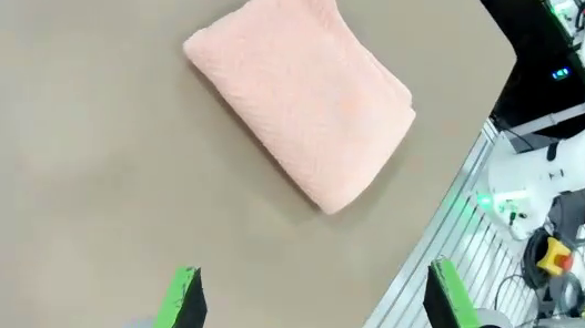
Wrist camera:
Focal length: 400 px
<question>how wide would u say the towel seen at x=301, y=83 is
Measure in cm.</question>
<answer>24.5 cm</answer>
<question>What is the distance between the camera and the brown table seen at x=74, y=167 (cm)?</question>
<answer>34.6 cm</answer>
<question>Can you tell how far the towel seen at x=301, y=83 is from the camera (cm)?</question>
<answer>44.7 cm</answer>
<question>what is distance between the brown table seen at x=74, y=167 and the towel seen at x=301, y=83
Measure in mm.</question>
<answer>259 mm</answer>
